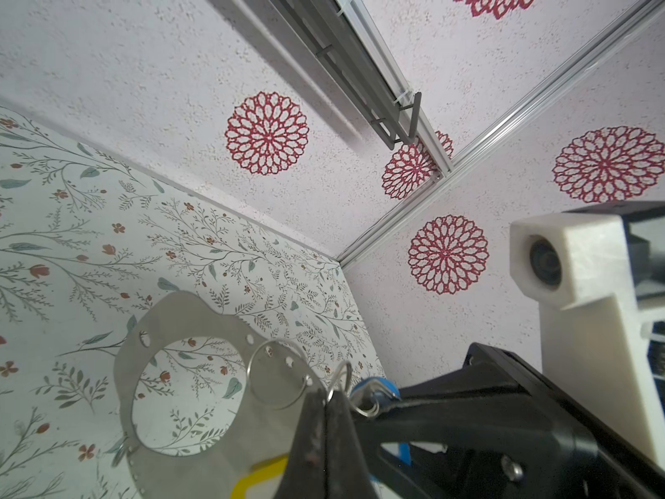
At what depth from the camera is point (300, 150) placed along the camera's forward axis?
617 mm

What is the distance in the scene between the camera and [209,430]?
1.054ft

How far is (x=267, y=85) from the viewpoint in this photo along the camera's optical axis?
498mm

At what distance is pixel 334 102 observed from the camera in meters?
0.563

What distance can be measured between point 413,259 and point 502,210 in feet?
0.826

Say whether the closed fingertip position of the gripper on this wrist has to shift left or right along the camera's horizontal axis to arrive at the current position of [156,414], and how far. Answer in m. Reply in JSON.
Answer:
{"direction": "left", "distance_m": 0.182}

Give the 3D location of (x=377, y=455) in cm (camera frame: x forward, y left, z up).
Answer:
(11.8, -1.8, -8.1)

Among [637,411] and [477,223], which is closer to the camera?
[637,411]

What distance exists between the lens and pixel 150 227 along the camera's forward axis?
422mm

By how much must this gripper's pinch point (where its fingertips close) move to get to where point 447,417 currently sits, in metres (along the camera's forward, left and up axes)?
(0.021, -0.050, -0.014)

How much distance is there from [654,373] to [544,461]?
49 mm

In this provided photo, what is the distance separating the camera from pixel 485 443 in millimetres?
109

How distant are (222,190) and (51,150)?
283 mm

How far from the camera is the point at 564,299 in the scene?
10.8 cm

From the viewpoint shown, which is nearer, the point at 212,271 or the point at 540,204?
the point at 212,271

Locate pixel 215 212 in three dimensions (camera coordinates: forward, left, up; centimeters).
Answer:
(56.1, 24.1, 7.0)

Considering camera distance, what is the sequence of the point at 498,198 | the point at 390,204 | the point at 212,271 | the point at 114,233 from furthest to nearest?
the point at 390,204 → the point at 498,198 → the point at 212,271 → the point at 114,233

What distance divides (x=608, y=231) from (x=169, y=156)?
60.8 cm

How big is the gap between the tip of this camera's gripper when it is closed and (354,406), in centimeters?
3.3

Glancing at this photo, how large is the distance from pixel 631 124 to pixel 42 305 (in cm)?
101.8

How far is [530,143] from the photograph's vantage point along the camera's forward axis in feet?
2.350

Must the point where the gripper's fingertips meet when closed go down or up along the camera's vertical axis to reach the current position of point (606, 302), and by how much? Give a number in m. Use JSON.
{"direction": "up", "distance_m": 0.032}

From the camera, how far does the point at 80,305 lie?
11.50 inches

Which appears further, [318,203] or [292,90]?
[318,203]

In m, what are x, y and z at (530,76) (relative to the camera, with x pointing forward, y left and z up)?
(0.688, -0.477, 0.391)

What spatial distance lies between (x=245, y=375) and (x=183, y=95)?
1.426ft

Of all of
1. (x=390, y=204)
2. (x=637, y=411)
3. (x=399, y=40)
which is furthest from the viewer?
(x=390, y=204)
